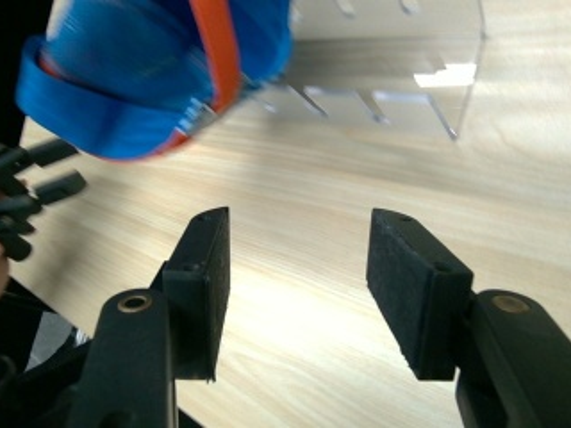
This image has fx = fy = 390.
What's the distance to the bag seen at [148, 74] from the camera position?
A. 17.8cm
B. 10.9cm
A. 17.8cm
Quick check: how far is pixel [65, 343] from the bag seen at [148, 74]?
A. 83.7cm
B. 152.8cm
B. 152.8cm
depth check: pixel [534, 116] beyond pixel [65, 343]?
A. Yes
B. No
B. No
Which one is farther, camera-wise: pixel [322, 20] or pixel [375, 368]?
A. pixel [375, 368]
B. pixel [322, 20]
B. pixel [322, 20]
